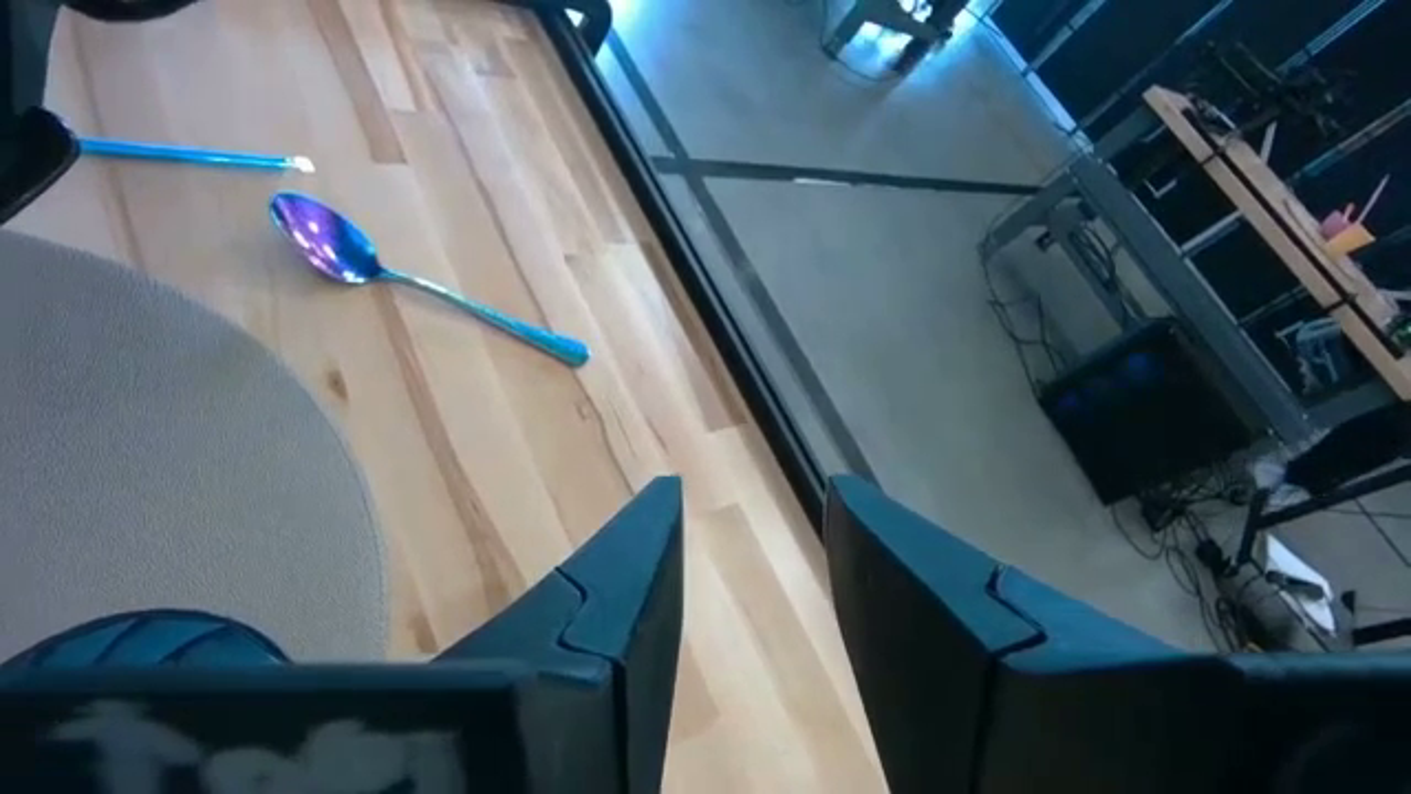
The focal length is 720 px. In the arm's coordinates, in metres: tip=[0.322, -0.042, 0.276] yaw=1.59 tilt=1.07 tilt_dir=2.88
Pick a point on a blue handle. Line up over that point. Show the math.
Blue handle: pixel (419, 279)
Spot straight below the gripper: (421, 780)
Offset right in the picture ≈ -0.066 m
Offset up in the picture ≈ 0.273 m
Picture right, in the arm's axes = (cos(yaw), sin(yaw)) = (cos(1.59), sin(1.59)) = (-0.019, 1.000)
Picture up, in the arm's axes = (-sin(yaw), cos(yaw)) = (-1.000, -0.019)
Move = offset right × picture right + offset up × picture up = -0.066 × (-0.019, 1.000) + 0.273 × (-1.000, -0.019) = (-0.272, -0.071) m
Goal = tip + move = (0.322, -0.042) + (-0.272, -0.071) = (0.050, -0.113) m
Length of the move = √((-0.272)² + (-0.071)²) = 0.281 m
Lined up before moving (within 0.02 m)? 0.281 ≥ 0.02, so no
